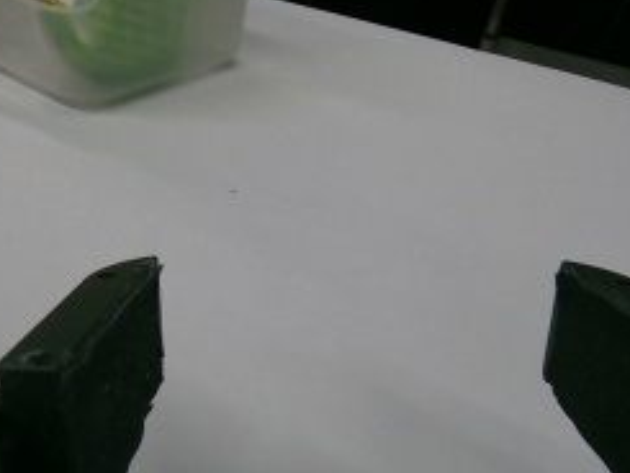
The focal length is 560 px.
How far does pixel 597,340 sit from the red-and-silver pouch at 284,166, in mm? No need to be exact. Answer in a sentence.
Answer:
The camera can't see the red-and-silver pouch from here.
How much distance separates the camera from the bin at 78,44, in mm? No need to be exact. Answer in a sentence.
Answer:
The camera is 258 mm from the bin at 78,44.
